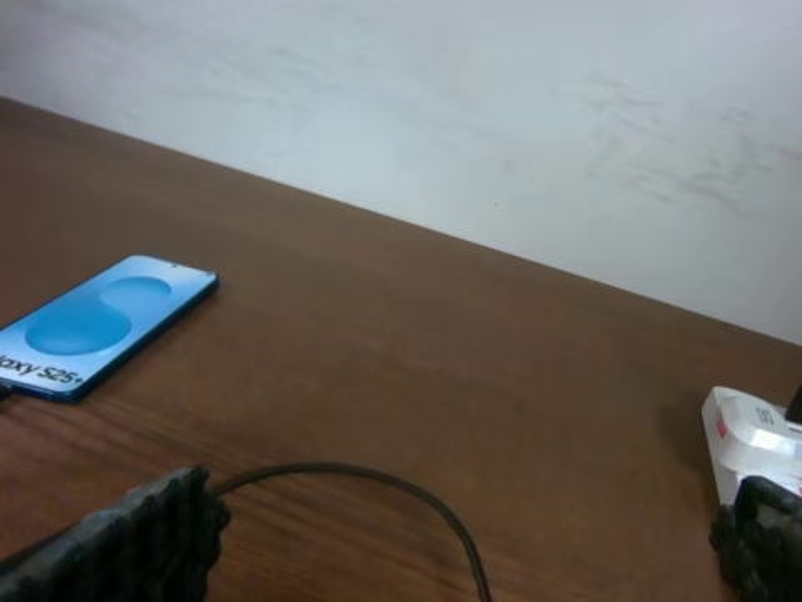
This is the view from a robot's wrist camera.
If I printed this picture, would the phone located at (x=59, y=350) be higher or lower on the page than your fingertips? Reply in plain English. In the picture, the phone located at (x=59, y=350) appears higher than the fingertips.
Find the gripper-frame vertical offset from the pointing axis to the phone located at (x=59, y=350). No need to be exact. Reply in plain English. Shift 9 centimetres down.
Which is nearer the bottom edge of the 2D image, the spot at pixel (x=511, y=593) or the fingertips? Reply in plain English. The spot at pixel (x=511, y=593) is closer to the bottom edge than the fingertips.
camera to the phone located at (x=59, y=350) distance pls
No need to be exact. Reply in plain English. It's 32 centimetres away.
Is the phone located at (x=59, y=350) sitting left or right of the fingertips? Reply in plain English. It's left for the phone located at (x=59, y=350).
